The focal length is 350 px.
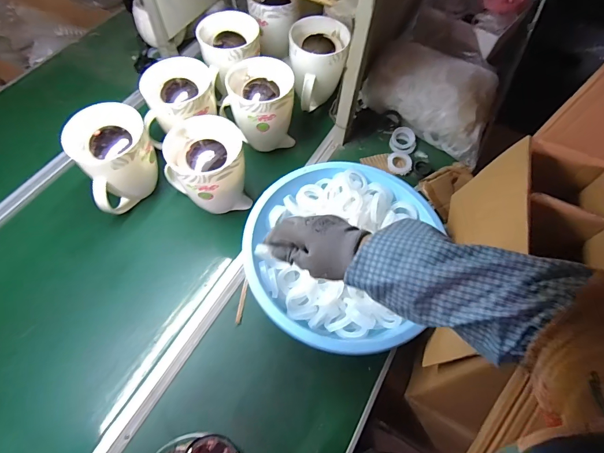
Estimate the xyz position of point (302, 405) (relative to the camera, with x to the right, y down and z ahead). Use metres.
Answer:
(0.000, 0.326, 0.626)

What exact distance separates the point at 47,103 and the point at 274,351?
3.319ft

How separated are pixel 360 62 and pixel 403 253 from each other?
1.700ft

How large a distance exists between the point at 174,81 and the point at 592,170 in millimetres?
855

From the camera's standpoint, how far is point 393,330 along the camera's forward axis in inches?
24.35

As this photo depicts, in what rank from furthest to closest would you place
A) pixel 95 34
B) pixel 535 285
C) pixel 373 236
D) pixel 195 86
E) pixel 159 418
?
pixel 95 34, pixel 195 86, pixel 159 418, pixel 373 236, pixel 535 285

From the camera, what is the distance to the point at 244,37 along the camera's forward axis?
2.913ft

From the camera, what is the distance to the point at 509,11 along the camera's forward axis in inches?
42.37

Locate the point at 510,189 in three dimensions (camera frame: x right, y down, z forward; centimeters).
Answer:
(34.1, -6.1, 57.8)

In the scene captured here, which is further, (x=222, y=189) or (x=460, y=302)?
(x=222, y=189)

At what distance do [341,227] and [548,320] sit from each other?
0.687 ft

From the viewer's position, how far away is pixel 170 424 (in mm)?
594

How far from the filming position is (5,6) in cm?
145.8

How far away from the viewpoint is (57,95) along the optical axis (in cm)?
103.9

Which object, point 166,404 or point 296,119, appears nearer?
point 166,404

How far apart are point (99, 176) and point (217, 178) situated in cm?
25.9

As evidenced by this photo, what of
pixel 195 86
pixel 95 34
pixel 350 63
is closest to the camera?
pixel 350 63

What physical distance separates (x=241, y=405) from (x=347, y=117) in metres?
0.67

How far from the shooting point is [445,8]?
3.438ft

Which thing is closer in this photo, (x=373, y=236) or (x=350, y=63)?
(x=373, y=236)

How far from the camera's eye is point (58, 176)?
33.14 inches

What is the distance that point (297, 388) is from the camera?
63.8 centimetres

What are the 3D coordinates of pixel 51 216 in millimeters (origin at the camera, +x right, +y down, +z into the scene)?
(-637, -24, 857)
